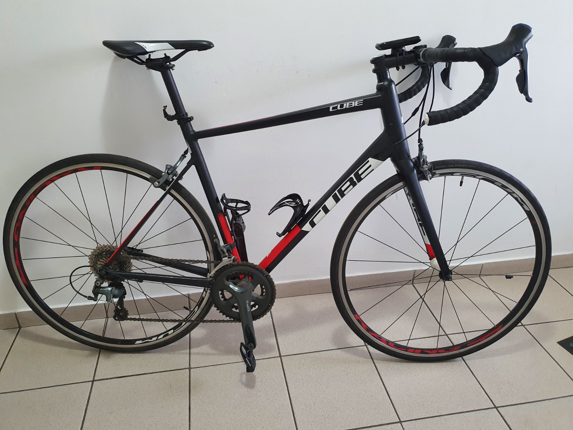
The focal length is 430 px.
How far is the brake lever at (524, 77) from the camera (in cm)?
92.2
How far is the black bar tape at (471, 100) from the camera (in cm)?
100.7
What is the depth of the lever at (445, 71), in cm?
131.3
